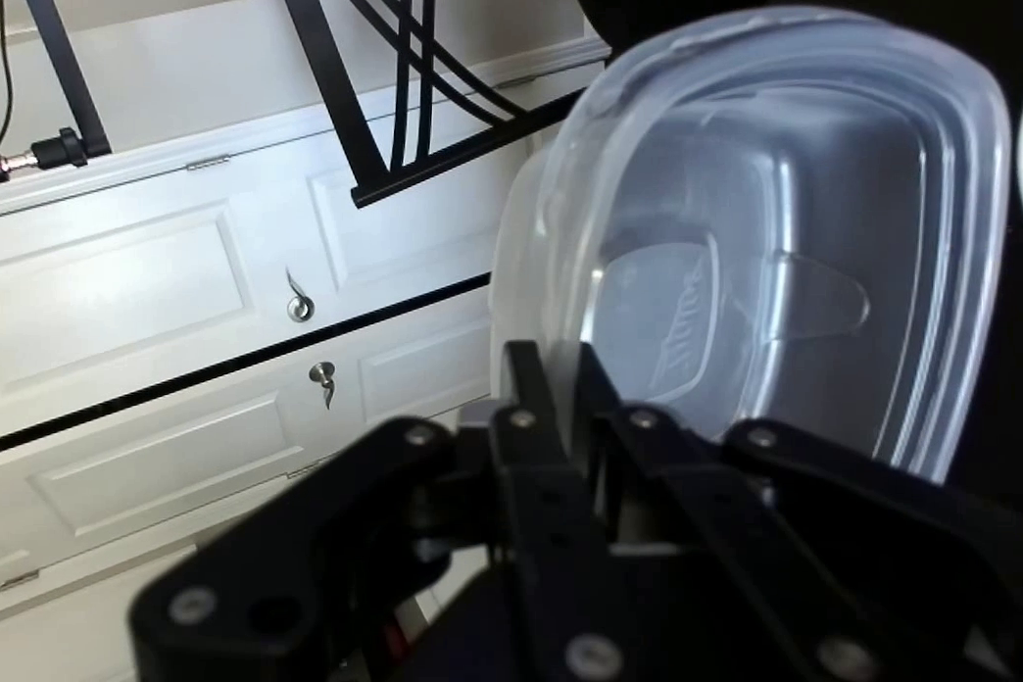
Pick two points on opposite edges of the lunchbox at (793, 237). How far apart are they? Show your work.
Physical size ~ 11.9 cm
Opposite edges: (533, 212), (1001, 257)
Apparent size = sqrt((1001 - 533)**2 + (257 - 212)**2) = 470 px
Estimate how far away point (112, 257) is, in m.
1.405
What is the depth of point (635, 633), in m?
0.072
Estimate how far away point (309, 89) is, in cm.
143.9
